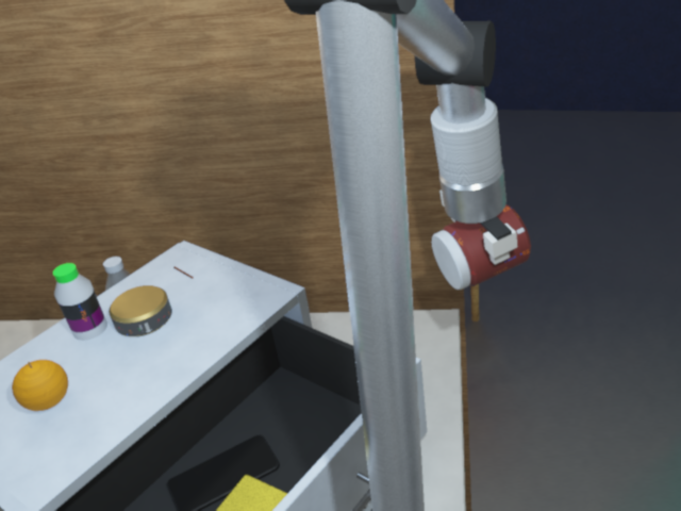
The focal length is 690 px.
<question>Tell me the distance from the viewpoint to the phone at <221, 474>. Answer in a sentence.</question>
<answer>The depth is 97.7 centimeters.</answer>
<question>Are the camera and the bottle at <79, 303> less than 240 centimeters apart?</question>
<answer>yes</answer>
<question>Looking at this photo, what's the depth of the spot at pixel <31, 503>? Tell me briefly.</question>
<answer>Depth: 78.7 centimeters.</answer>
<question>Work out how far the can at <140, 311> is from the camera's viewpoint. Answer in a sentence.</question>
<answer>That's 99.7 centimeters.</answer>
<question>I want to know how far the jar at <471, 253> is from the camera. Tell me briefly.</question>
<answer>Roughly 85.9 centimeters from the viewpoint.</answer>
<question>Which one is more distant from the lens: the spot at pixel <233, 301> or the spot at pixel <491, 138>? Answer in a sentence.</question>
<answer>That would be the spot at pixel <233, 301>.</answer>
